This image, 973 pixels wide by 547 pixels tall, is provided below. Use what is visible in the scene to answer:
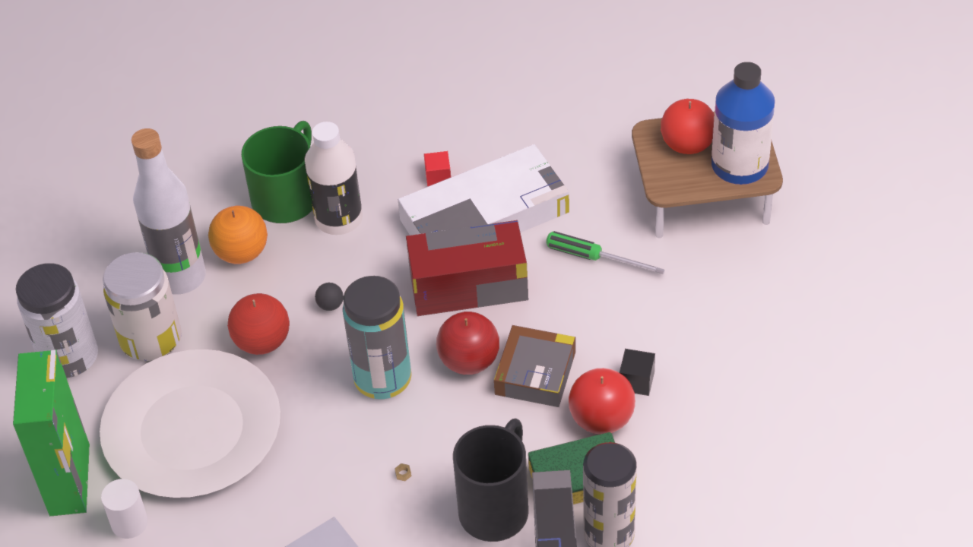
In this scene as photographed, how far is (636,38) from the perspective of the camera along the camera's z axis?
2507 millimetres

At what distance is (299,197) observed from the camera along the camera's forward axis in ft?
7.572

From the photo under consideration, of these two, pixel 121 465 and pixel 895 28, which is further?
pixel 895 28

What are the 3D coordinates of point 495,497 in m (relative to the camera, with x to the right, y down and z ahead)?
(0.009, 0.226, 1.976)

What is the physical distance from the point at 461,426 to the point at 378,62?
0.579 meters

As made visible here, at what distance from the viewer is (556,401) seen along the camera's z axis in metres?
2.137

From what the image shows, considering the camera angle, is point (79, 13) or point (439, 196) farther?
point (79, 13)

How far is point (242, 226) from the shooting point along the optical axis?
7.391ft

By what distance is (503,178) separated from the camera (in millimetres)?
2311

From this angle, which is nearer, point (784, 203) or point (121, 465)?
point (121, 465)

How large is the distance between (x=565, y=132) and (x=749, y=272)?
1.011 ft

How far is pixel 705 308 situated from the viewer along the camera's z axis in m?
2.224

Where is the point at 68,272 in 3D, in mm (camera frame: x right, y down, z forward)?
(-453, -1, 2127)

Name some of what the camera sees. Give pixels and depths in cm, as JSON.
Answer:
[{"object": "plate", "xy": [190, 423], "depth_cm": 214.8}, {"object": "jar", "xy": [141, 306], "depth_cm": 213.4}]

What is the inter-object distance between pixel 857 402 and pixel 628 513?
1.059 feet

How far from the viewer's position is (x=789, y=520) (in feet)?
6.698

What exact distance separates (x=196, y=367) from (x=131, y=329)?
0.278 feet

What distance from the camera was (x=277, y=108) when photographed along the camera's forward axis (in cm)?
245.5
